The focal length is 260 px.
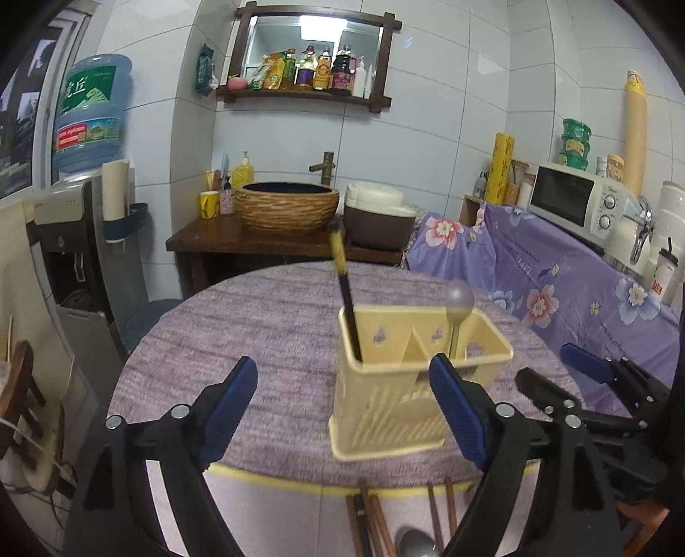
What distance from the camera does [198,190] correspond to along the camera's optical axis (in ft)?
3.02

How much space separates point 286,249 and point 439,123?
975 millimetres

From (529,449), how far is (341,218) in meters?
1.07

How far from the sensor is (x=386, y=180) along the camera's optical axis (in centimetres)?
116.6

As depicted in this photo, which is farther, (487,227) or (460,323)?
(487,227)

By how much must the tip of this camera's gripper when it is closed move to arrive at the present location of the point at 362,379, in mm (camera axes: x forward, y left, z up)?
(34, -13, -26)

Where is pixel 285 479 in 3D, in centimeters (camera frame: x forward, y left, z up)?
(20.5, 5.7, -19.0)

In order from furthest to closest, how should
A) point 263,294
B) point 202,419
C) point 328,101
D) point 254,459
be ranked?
1. point 328,101
2. point 263,294
3. point 254,459
4. point 202,419

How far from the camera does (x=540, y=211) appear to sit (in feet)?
2.71

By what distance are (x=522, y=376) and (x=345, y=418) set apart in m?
0.14

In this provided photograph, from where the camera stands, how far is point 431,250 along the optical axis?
0.83 m

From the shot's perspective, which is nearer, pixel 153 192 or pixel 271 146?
pixel 153 192

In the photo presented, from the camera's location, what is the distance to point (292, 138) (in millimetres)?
1017

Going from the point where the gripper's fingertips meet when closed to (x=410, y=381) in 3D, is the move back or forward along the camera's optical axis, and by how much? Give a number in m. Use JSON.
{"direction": "forward", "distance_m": 0.041}

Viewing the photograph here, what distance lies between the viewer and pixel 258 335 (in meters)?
0.39

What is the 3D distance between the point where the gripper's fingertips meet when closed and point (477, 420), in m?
0.08

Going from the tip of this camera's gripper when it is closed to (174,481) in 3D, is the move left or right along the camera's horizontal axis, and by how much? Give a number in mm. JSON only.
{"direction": "left", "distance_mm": 42}

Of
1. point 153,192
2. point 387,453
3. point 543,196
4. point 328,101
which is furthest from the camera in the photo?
point 328,101

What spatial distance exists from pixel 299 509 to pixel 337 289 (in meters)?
0.43

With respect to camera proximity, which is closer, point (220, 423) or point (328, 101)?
point (220, 423)

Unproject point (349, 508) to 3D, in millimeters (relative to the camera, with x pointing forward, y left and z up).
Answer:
(182, -6, -207)

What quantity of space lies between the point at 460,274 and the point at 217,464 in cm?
85.4

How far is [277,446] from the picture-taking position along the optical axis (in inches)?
9.38

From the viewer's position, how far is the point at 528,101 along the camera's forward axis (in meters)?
0.83

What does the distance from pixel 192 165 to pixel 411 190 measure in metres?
1.00

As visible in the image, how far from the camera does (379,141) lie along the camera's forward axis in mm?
1071

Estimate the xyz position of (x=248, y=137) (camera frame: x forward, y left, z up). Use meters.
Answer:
(0.983, 0.426, 0.670)
